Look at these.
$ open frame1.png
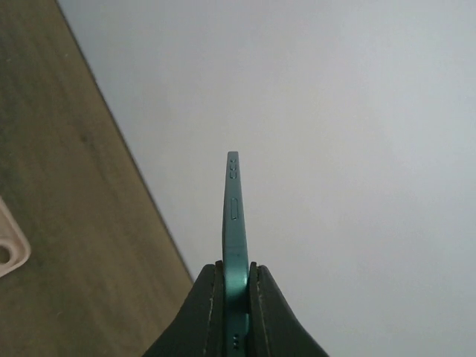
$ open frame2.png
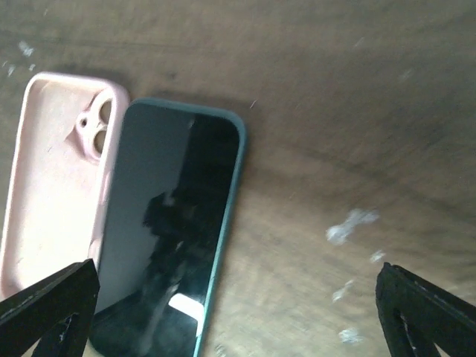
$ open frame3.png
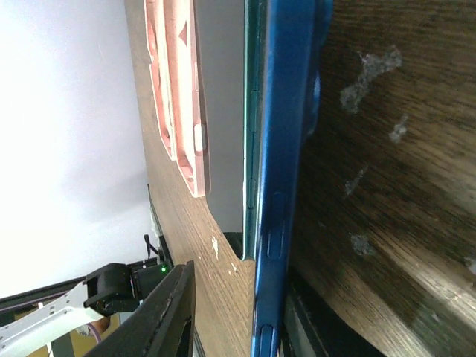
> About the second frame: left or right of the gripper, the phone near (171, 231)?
Left, no doubt.
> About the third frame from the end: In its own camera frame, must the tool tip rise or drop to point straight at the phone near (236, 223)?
The answer is up.
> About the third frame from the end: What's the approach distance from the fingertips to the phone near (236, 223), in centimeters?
Roughly 1.8 centimetres ahead of the tips.
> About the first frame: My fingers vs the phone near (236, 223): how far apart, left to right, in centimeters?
About 0.2 centimetres to the left.
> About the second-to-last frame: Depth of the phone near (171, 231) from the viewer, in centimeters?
Its depth is about 14.8 centimetres.
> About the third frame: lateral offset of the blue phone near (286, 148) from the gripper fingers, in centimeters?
Should be 1.0 centimetres to the right.
